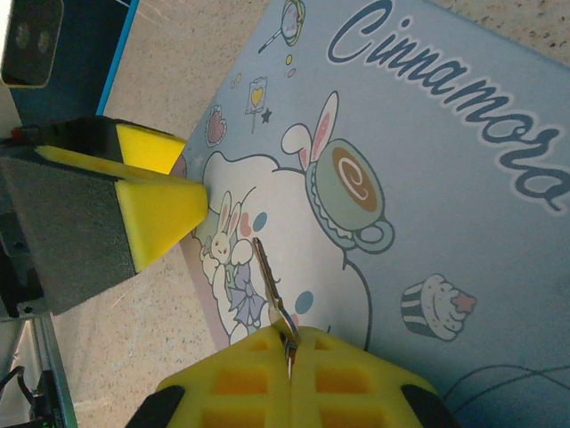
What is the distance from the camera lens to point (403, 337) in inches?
3.08

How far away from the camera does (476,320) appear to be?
0.223 feet

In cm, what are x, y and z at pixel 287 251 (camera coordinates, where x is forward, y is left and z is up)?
(11.1, 0.0, -1.1)

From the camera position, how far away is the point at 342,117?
0.10 metres

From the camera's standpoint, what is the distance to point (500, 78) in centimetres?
7.4

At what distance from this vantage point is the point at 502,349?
0.209ft

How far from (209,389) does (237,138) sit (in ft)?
0.33

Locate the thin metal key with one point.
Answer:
(268, 281)

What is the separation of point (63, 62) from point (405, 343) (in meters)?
0.68

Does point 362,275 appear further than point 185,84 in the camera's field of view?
No

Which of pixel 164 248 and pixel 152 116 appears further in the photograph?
pixel 152 116

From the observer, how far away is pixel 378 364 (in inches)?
2.79

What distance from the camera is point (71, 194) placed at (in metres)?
0.12

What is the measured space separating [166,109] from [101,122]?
17.7cm

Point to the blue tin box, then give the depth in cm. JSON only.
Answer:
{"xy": [427, 178], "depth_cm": 8.1}

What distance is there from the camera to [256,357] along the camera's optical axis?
75 millimetres

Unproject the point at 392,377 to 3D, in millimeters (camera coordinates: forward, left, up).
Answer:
(66, -20, -31)

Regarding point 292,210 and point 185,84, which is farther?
point 185,84
